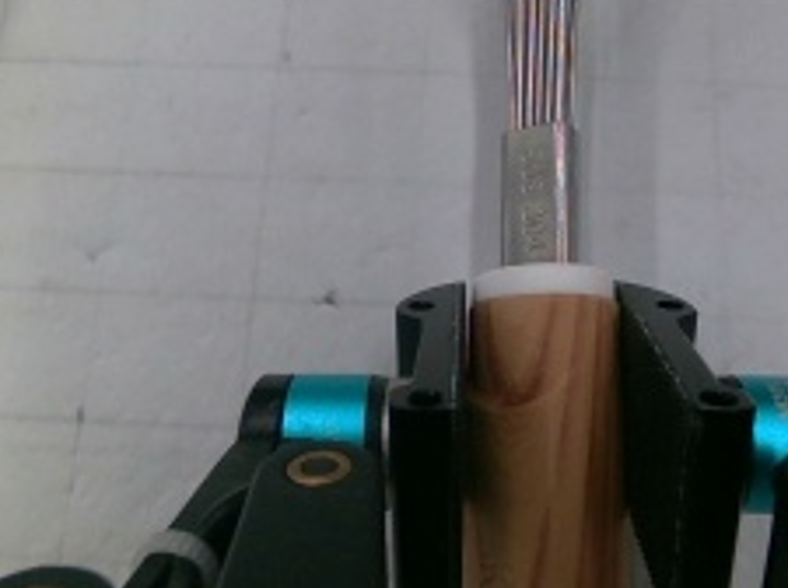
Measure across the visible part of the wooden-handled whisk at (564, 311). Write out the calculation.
Physical span: about 1.6 cm
Opposite edges: (474, 311), (614, 311)
Span in pixels = 614 - 474 = 140 px
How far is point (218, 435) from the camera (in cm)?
11.1
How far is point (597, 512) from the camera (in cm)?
8.0
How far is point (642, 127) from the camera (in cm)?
12.3
